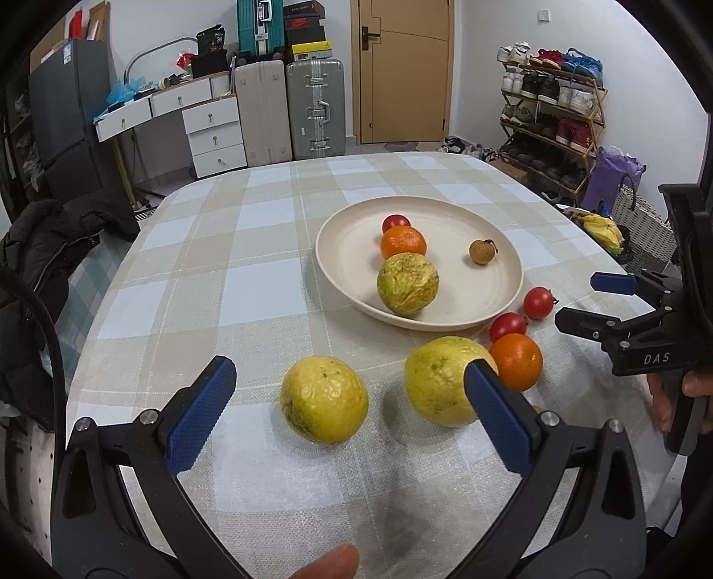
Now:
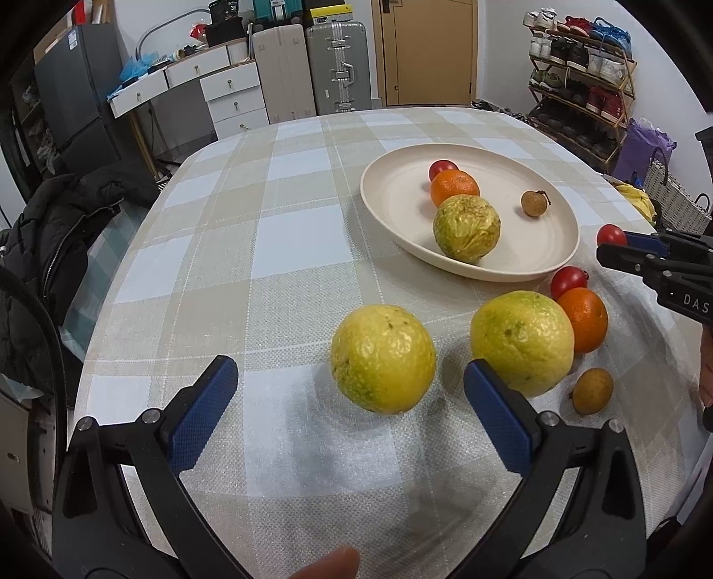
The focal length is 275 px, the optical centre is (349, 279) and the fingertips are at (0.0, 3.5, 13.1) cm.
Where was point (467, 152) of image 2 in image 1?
[422, 204]
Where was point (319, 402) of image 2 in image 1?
[274, 434]
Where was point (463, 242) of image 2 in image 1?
[400, 298]
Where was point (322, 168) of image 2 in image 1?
[286, 219]
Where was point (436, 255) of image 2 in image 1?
[375, 310]
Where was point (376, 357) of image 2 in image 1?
[312, 400]
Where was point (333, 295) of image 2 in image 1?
[288, 343]
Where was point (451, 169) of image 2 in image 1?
[402, 224]
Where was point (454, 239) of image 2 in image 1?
[392, 296]
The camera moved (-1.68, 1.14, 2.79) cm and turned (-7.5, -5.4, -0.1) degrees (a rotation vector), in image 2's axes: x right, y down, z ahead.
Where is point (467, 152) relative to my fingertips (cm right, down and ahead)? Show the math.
In image 1: (422, 204)
Lens distortion: too large to triangulate
Depth by eye ≈ 26.9 cm
Right of the camera ≈ 13.5 cm
Down from the camera ≈ -14.5 cm
Offset = (right, down, depth) - fingertips = (13.5, -14.5, 26.9) - (0.0, 3.5, 13.1) = (13.5, -18.0, 13.8) cm
Between the fingers? no
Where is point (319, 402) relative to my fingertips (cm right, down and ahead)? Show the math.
In image 1: (274, 434)
Lens distortion: too large to triangulate
Depth by eye ≈ 13.8 cm
Right of the camera ≈ -1.6 cm
Down from the camera ≈ 6.7 cm
Offset = (right, down, depth) - fingertips = (-1.6, 6.7, 13.8) - (0.0, 3.5, 13.1) = (-1.6, 3.2, 0.7) cm
Between the fingers? no
